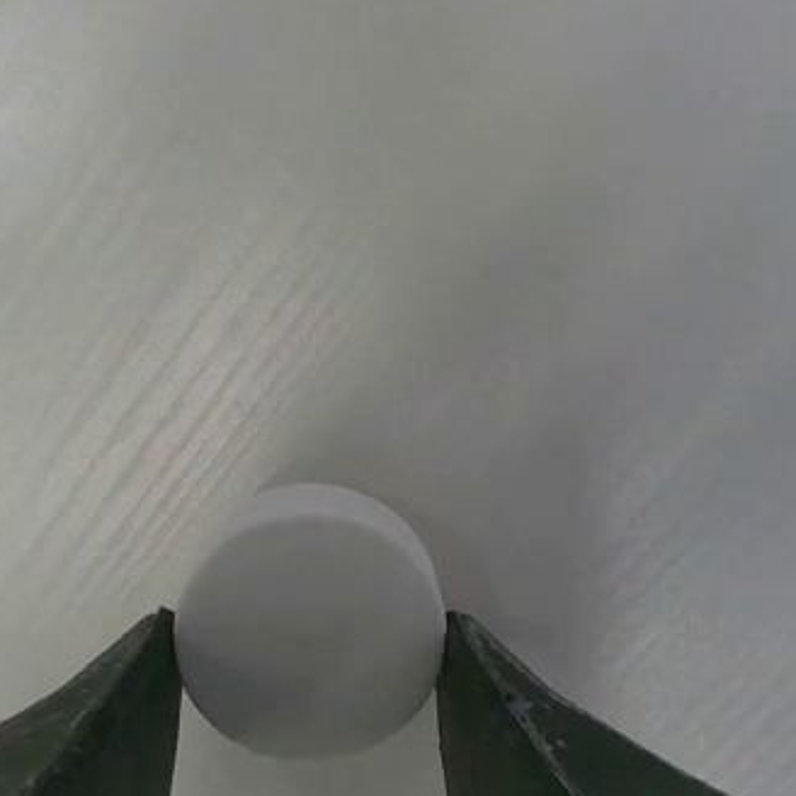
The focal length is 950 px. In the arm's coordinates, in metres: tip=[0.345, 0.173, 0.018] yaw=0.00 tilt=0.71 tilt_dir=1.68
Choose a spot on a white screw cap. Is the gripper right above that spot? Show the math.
White screw cap: at (311, 617)
Spot straight below the gripper: (310, 634)
Gap right in the picture ≈ 0.002 m
Gap up in the picture ≈ 0.007 m
Picture right, in the arm's axes = (cos(yaw), sin(yaw)) = (cos(0.00), sin(0.00)) = (1.000, 0.000)
Picture up, in the arm's axes = (-sin(yaw), cos(yaw)) = (0.000, 1.000)
Move = gap right * picture right + gap up * picture up = 0.002 * (1.000, 0.000) + 0.007 * (0.000, 1.000) = (0.002, 0.007) m
Target = tip + move = (0.345, 0.173) + (0.002, 0.007) = (0.347, 0.180) m
Distance to move = sqrt(0.002^2 + 0.007^2) = 0.007 m
Lined up (within 0.02 m)? 0.007 < 0.02, so yes
